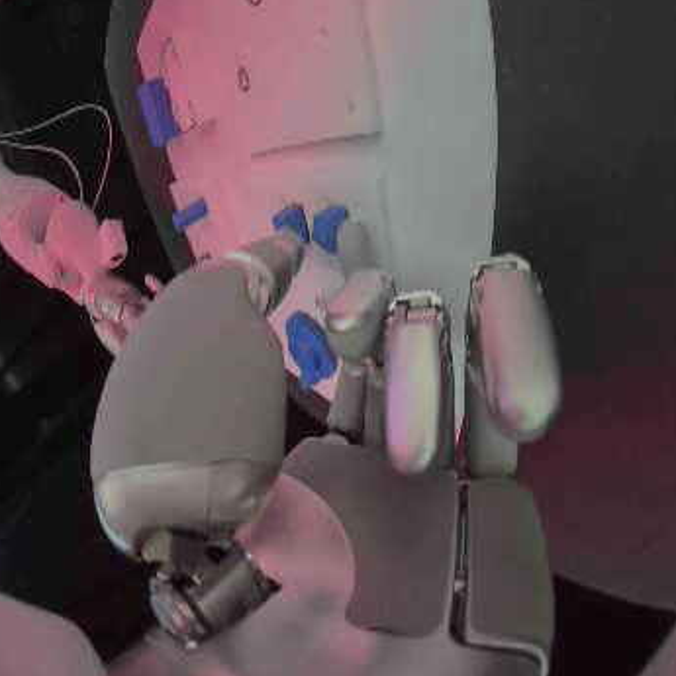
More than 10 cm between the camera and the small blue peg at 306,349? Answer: yes
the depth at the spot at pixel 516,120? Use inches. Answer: 2.8 in
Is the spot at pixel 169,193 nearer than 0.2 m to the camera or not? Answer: no
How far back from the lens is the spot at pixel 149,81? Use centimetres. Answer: 17.2 cm
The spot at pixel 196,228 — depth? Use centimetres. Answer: 29.2 cm
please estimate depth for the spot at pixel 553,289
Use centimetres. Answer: 9.4 cm
